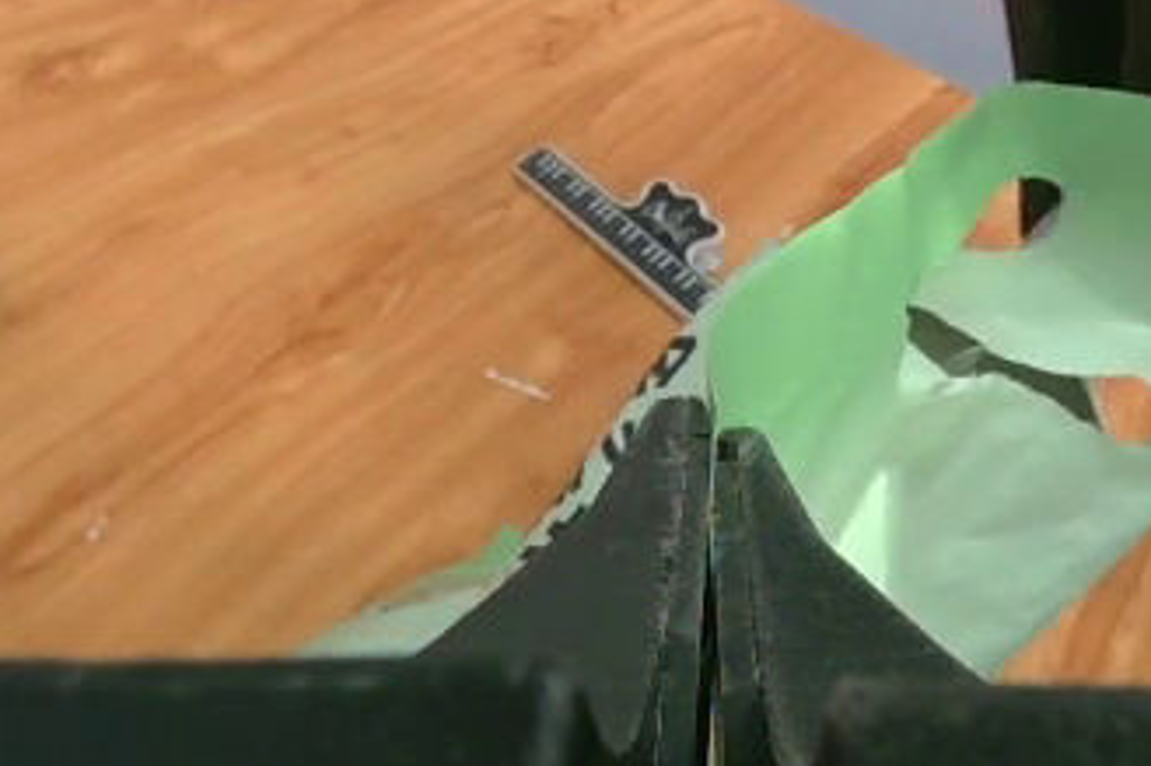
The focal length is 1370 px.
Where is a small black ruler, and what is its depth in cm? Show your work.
Position in the image: (662, 239)
Edge pixels: (598, 248), (658, 179)
Span in the image = sqrt((658 - 598)**2 + (248 - 179)**2) = 91 px
Actual span ~ 4.1 cm
Distance = focal length * actual span / span in the image = 1370 * 4.1 / 91 = 61.7 cm
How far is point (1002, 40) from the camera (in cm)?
82.2
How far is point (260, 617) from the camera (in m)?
0.417
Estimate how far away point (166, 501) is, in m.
0.439
